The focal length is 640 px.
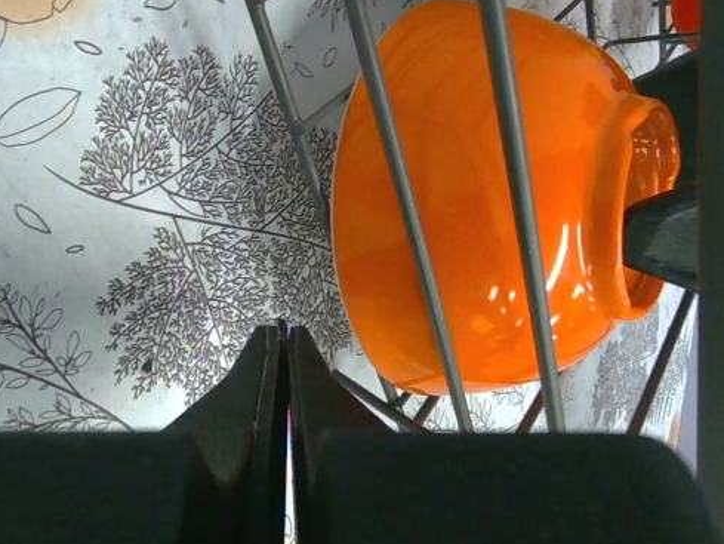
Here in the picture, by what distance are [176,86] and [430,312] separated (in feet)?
0.257

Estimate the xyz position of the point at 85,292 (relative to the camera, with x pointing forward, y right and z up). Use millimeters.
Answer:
(132, -60, -5)

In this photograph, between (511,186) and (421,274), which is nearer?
(511,186)

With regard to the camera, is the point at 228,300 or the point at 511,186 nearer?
the point at 511,186

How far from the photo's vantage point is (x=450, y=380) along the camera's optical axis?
159mm

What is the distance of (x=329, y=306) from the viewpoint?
201mm

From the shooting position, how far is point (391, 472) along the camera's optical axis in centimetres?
3.3

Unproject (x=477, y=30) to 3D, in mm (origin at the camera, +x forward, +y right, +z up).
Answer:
(158, 28, 59)

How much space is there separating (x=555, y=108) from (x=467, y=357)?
61 mm

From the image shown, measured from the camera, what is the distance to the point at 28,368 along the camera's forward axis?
0.408 ft

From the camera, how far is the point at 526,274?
12.2 centimetres

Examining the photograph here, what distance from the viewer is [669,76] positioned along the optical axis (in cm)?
22.7

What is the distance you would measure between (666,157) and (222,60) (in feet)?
0.379

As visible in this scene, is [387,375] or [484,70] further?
[387,375]

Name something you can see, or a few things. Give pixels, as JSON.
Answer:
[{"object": "rack wires", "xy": [508, 113]}]

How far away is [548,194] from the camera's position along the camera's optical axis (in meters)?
0.143

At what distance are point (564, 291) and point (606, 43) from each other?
26.6 centimetres

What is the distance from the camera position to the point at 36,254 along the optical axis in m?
0.122
